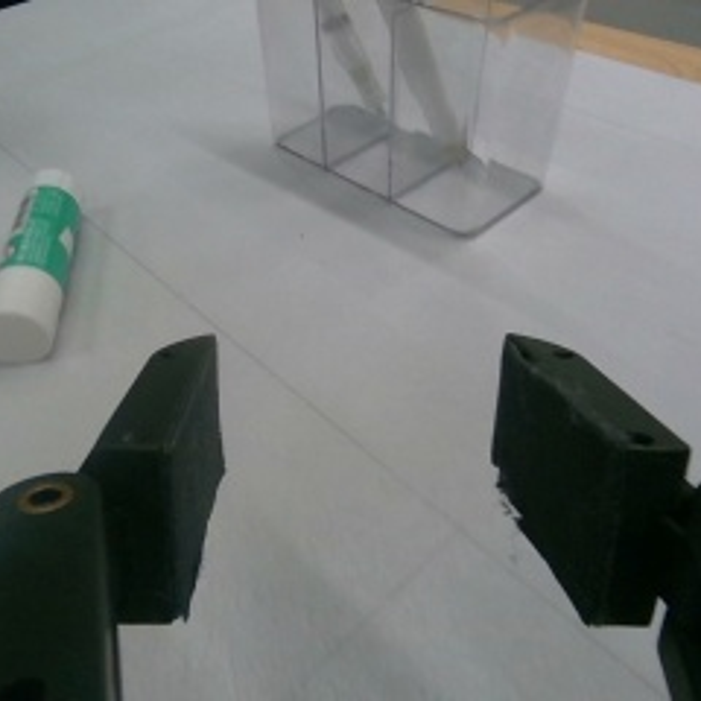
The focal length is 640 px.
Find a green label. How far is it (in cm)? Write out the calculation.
Position in the image: (39, 258)
Opposite edges: (16, 224), (74, 240)
Apparent size = √((74 − 16)² + (240 − 224)²) = 60 px
Actual size ≈ 2.3 cm
Distance = focal length × actual size ÷ apparent size = 640 × 2.3 ÷ 60 = 24.5 cm
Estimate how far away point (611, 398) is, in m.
0.08
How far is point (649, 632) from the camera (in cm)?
15.1
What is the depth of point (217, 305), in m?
0.24
